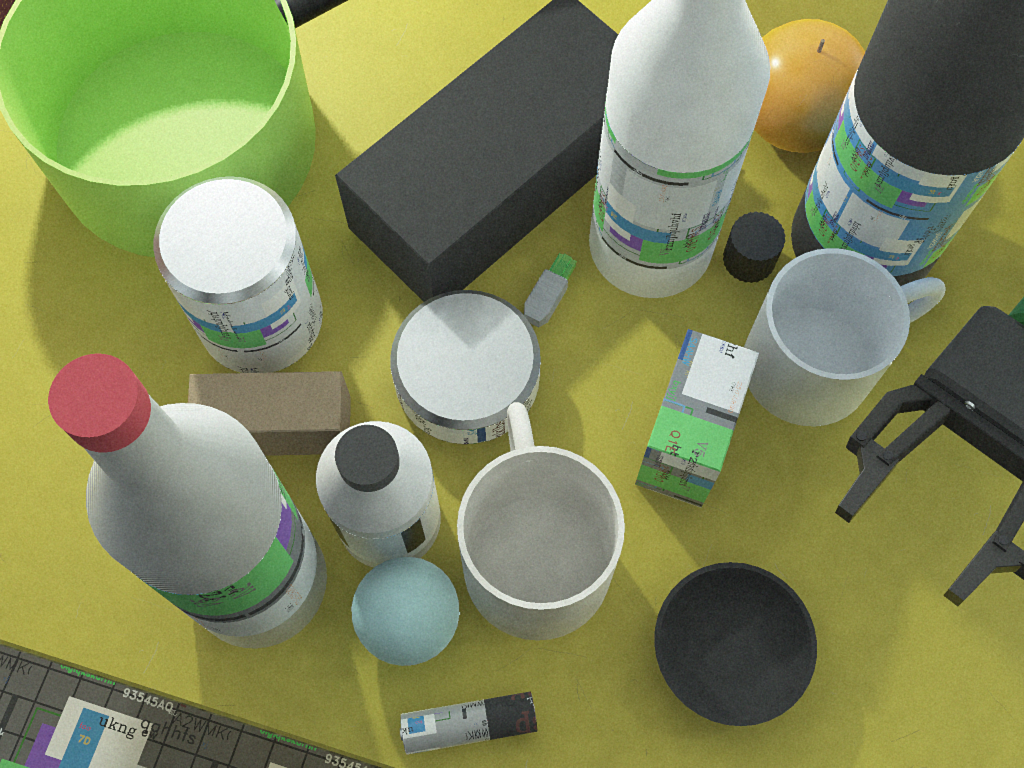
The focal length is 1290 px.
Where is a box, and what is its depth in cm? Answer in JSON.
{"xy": [697, 418], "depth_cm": 67.1}
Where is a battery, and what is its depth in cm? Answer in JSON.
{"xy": [468, 723], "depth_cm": 66.7}
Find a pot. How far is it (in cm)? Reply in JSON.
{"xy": [157, 101], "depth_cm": 81.8}
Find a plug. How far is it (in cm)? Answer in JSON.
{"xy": [549, 291], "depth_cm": 76.0}
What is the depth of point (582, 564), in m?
0.71
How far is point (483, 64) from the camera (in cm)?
75.3
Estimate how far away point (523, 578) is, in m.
0.71
